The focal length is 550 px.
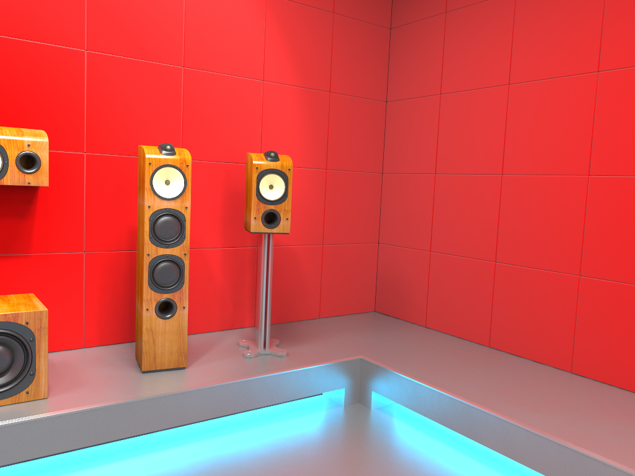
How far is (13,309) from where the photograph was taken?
212 cm

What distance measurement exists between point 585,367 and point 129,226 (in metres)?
2.44

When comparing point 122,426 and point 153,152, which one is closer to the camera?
point 122,426

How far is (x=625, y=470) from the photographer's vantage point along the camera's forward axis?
71.4 inches

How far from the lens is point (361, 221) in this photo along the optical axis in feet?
12.6

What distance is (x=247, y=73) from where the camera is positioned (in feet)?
10.6

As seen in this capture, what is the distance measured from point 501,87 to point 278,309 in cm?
188

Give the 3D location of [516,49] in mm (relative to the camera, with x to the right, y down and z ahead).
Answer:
(1093, -1035, 3023)

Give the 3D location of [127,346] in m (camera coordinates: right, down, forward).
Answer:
(-1.01, 0.57, 2.91)

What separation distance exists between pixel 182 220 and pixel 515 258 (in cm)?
180

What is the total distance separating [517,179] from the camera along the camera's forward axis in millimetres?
3032

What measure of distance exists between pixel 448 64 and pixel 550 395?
2.03 meters

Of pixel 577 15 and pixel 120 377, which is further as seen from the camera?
pixel 577 15

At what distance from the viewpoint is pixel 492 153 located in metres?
3.16

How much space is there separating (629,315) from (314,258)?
1.84 meters

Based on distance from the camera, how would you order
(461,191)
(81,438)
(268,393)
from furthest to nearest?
(461,191) → (268,393) → (81,438)

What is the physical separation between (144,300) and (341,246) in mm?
1617

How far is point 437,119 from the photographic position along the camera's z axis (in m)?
3.49

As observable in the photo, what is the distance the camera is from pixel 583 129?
2725 millimetres

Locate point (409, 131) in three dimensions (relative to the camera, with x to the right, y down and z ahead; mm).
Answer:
(618, -718, 3691)

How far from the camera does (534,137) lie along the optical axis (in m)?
2.94

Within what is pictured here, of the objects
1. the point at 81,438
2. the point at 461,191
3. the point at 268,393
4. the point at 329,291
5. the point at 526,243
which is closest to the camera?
the point at 81,438

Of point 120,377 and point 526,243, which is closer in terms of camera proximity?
point 120,377
